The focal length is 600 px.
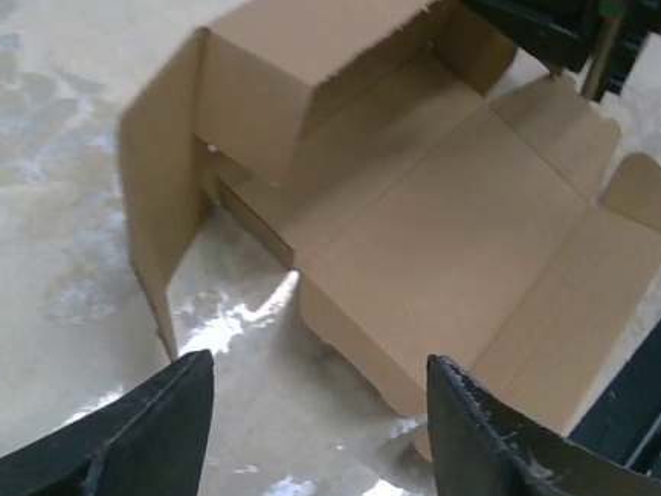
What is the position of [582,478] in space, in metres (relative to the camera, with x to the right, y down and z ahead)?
(0.032, 0.030, 0.074)

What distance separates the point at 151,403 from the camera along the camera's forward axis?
0.108 meters

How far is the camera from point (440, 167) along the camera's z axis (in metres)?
0.329

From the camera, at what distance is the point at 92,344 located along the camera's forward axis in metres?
0.235

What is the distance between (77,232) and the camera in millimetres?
253

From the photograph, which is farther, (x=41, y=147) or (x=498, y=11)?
(x=41, y=147)

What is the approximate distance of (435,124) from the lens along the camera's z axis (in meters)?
0.341

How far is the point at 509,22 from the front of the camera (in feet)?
0.786

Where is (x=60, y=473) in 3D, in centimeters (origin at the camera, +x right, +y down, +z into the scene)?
(-3.5, 3.0, 7.7)

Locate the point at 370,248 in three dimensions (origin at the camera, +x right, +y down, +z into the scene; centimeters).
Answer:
(2.0, 0.0, 29.3)

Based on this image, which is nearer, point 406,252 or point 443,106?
point 406,252

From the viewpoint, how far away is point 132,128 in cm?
18.4

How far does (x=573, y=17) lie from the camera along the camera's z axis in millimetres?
226

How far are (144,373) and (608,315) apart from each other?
0.733 ft

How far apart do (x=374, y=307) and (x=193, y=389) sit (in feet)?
0.529

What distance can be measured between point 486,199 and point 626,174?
84mm

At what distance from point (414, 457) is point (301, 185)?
13.9cm

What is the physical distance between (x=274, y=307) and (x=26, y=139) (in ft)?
0.426

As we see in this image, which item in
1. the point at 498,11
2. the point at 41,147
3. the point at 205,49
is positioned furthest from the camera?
the point at 41,147

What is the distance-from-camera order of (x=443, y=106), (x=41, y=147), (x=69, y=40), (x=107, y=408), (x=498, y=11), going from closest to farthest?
(x=107, y=408) → (x=498, y=11) → (x=41, y=147) → (x=69, y=40) → (x=443, y=106)

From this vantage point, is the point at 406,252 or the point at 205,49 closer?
the point at 205,49

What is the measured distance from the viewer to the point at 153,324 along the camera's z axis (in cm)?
24.6

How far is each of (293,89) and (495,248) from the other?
16.3cm
